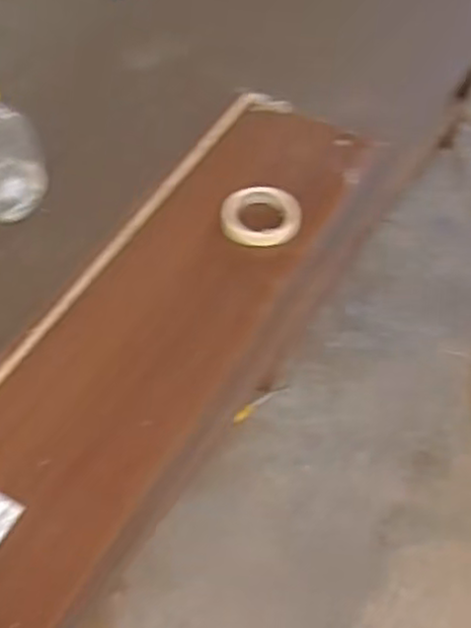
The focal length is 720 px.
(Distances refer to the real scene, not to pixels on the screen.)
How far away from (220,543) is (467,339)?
715 mm

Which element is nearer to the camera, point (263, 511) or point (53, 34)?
point (53, 34)

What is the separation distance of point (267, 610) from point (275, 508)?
195 millimetres

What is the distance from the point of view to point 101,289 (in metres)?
0.900

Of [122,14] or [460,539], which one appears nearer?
[122,14]

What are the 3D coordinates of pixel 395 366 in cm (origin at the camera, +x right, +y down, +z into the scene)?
(35.4, 11.7, 158.0)

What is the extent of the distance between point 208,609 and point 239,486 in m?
0.242

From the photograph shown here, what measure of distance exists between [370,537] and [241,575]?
0.880ft

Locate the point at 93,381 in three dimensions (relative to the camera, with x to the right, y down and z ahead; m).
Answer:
(-0.163, 0.078, 0.823)

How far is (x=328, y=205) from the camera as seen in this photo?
38.46 inches

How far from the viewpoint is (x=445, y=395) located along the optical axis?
1.548 meters

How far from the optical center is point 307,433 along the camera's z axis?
4.927 ft

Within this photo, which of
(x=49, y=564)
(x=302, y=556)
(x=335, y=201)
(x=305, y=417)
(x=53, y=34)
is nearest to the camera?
(x=49, y=564)

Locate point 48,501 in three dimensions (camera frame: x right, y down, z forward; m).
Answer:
(-0.199, 0.200, 0.760)

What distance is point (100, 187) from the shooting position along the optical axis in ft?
3.488

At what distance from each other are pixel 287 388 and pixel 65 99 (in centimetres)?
74.9

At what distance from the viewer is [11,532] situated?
2.428ft

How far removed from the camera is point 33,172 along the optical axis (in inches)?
38.63

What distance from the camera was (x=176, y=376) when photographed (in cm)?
83.3

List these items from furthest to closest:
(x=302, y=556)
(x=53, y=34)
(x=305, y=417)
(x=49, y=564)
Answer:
(x=305, y=417) > (x=302, y=556) > (x=53, y=34) > (x=49, y=564)

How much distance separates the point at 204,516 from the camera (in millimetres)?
1376

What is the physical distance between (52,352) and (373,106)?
4.344 feet

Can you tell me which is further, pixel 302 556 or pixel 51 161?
pixel 302 556
